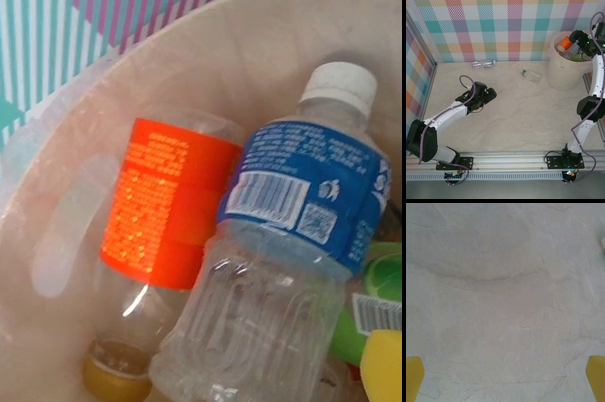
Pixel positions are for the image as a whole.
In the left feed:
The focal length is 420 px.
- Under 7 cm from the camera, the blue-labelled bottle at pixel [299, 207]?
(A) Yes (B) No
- (B)
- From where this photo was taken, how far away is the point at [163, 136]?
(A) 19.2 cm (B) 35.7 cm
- (A)
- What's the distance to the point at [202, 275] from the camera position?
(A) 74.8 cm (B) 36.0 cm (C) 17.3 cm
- (C)
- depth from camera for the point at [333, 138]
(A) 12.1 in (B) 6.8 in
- (B)
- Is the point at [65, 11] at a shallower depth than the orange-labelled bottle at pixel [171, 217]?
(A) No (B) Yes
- (A)
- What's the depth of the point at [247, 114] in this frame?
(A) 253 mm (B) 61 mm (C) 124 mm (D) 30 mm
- (A)
